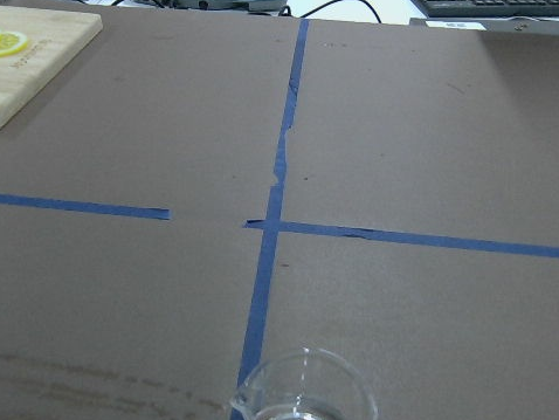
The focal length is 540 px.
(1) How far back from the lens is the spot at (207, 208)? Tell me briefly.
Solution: Relative to the camera, the spot at (207, 208) sits at a depth of 0.377 meters.
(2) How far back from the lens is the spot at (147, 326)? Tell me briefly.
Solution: Relative to the camera, the spot at (147, 326) sits at a depth of 0.293 meters.
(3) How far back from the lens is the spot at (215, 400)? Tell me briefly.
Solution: Relative to the camera, the spot at (215, 400) sits at a depth of 0.261 meters.
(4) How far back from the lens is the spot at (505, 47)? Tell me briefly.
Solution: Relative to the camera, the spot at (505, 47) sits at a depth of 0.636 meters.
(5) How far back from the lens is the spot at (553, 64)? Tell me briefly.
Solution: Relative to the camera, the spot at (553, 64) sits at a depth of 0.604 meters.
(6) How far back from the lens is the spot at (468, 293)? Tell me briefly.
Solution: Relative to the camera, the spot at (468, 293) sits at a depth of 0.329 meters.
